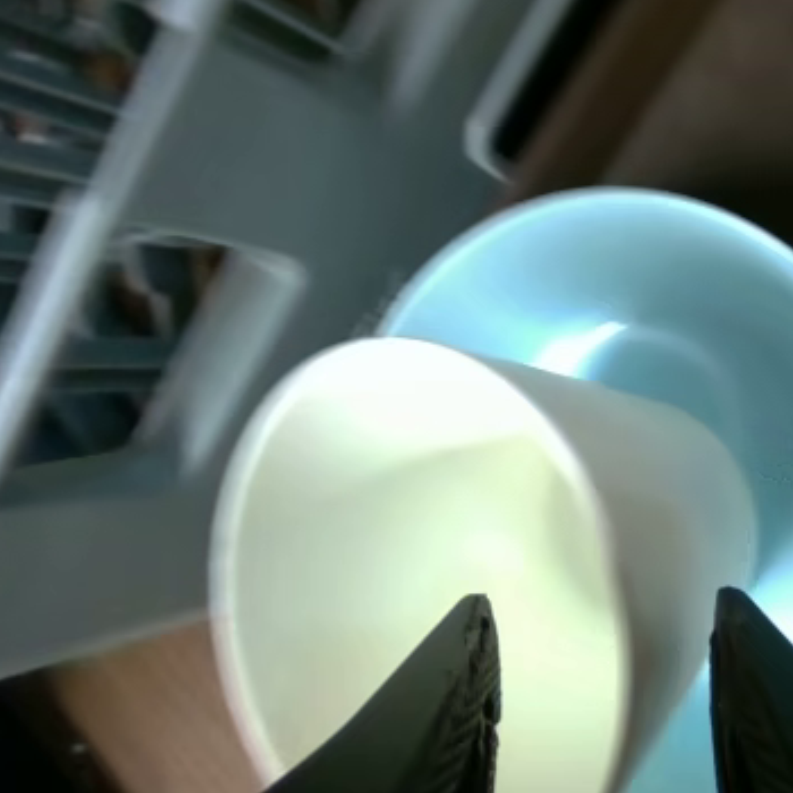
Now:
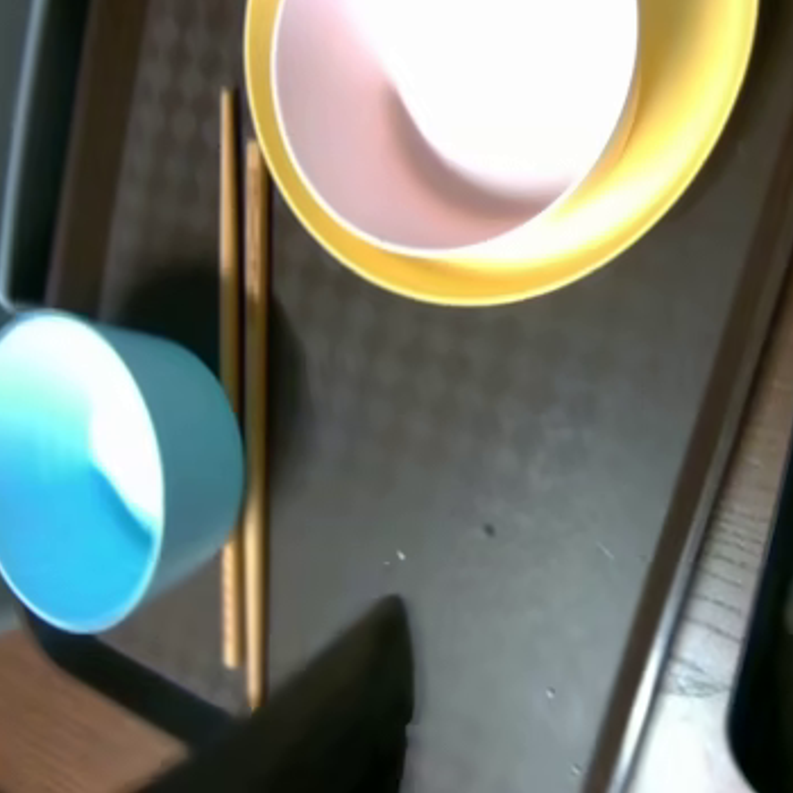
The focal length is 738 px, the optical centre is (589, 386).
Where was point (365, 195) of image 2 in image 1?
out of view
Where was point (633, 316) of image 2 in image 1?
out of view
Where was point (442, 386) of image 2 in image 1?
out of view
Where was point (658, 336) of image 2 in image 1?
out of view
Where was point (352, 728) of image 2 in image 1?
on the gripper
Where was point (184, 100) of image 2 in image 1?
out of view
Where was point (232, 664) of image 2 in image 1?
out of view
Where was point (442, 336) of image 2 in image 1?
out of view
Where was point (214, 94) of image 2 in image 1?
out of view
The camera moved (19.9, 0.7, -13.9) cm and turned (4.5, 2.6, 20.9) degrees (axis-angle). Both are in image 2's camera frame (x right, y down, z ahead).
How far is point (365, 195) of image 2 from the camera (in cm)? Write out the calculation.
Match in image 1: out of view, so can't triangulate
Depth ≈ 24.6 cm
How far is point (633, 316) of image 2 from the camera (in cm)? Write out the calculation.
Match in image 1: out of view, so can't triangulate
Depth ≈ 25.1 cm
